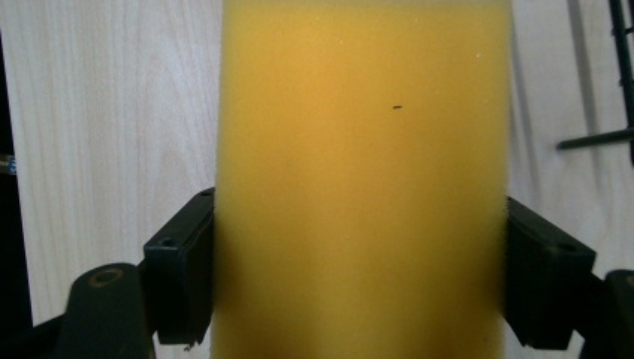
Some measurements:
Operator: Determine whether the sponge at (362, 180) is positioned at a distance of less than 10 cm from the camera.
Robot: yes
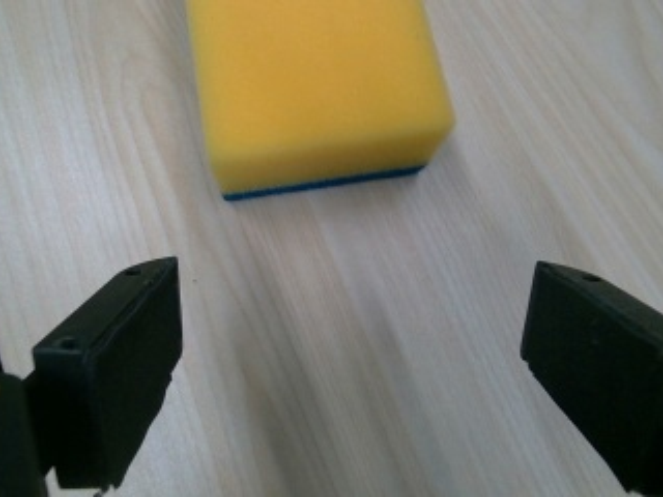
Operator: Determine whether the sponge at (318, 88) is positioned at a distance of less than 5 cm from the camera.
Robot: no
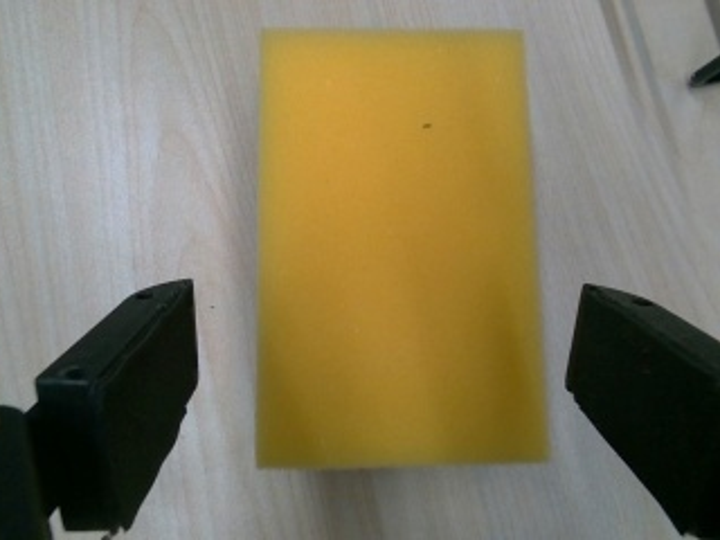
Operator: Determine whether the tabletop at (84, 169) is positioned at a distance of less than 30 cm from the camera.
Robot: yes
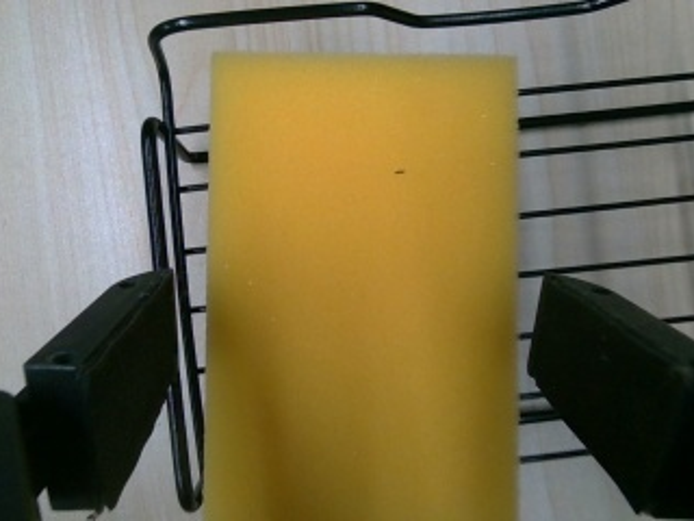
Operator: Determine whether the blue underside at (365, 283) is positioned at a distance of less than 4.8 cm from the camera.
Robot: no
